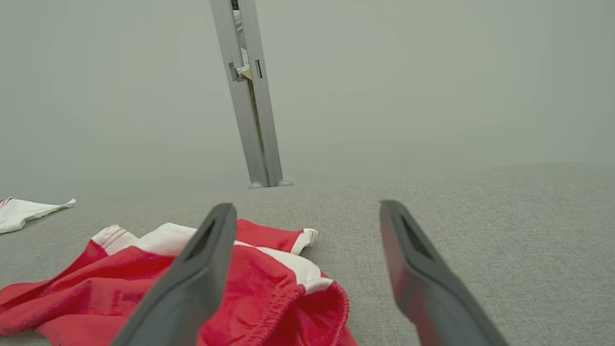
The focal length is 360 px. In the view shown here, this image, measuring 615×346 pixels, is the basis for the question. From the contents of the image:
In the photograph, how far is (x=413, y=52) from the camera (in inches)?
26.69

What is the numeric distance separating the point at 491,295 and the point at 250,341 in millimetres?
184

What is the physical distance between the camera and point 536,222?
346mm

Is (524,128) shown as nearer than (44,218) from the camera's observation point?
No

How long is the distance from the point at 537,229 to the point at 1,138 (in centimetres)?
104.0

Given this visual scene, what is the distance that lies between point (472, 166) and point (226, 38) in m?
0.561

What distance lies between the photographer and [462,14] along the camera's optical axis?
64.7 centimetres

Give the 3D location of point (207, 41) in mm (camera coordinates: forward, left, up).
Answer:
(688, 191, 252)

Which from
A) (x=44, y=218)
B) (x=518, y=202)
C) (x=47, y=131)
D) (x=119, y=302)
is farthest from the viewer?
(x=47, y=131)

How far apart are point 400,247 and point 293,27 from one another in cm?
65.1

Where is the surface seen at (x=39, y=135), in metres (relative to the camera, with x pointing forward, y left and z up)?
(0.788, 0.606, 0.086)

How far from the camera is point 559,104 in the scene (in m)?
0.701

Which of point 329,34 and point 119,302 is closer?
point 119,302

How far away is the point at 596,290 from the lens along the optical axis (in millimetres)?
262

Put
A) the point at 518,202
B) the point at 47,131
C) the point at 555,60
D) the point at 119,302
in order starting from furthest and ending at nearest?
the point at 47,131
the point at 555,60
the point at 518,202
the point at 119,302

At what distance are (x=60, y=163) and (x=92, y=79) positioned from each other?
235mm

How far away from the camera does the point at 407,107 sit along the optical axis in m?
0.720

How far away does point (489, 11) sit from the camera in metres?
0.642

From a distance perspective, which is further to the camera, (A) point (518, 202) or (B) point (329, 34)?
(B) point (329, 34)

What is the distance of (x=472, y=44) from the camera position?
0.666 m

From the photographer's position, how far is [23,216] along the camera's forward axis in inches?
18.53

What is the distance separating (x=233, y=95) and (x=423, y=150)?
0.408 metres

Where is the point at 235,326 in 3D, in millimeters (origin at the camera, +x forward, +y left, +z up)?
(210, 42, -92)
